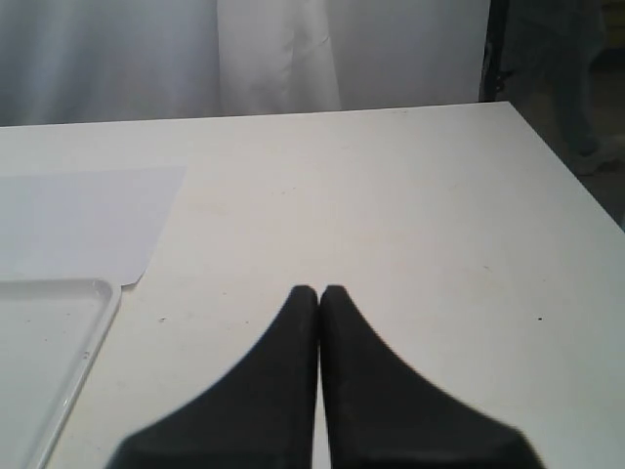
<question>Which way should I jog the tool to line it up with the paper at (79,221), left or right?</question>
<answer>Left</answer>
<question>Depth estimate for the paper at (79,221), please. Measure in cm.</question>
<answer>Approximately 48.0 centimetres</answer>
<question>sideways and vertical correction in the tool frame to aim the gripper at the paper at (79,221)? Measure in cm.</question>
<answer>Left by 22.7 centimetres, down by 10.0 centimetres</answer>
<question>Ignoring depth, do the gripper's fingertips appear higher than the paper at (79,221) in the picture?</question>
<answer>No</answer>
